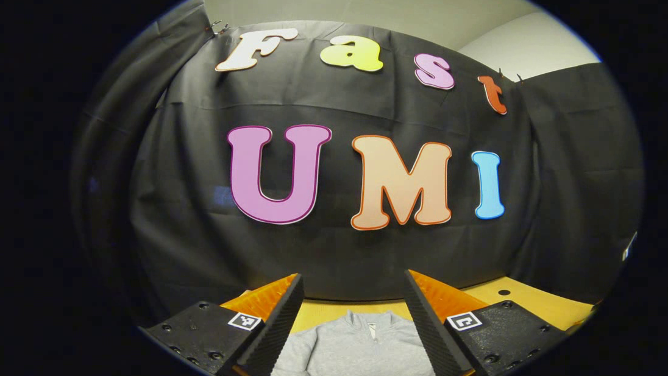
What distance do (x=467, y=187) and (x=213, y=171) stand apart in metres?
0.829

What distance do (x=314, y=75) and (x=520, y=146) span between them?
93.4 cm

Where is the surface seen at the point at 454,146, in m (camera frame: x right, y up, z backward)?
(0.419, 0.167, -0.573)

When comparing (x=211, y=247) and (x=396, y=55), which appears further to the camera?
(x=396, y=55)

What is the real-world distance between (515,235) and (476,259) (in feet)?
0.863

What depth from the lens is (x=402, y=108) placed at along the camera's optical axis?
573 mm

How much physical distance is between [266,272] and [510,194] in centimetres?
97.5

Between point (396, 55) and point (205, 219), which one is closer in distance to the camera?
point (205, 219)

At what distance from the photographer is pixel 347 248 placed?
0.538 metres

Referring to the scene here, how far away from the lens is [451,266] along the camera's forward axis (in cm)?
53.8

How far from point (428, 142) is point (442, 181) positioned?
0.153 m

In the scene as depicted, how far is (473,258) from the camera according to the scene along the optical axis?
1.789ft

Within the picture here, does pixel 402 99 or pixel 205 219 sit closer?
pixel 205 219

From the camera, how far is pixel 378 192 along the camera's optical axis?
54.2cm

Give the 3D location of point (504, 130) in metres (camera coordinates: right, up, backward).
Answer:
(0.739, 0.293, -0.578)

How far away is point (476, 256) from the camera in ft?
1.790

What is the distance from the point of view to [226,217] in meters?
0.512

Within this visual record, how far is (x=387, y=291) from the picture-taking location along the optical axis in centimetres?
55.0

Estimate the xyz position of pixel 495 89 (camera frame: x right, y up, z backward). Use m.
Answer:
(0.777, 0.564, -0.587)

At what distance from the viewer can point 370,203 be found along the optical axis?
540 millimetres

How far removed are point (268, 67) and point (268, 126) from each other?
277mm
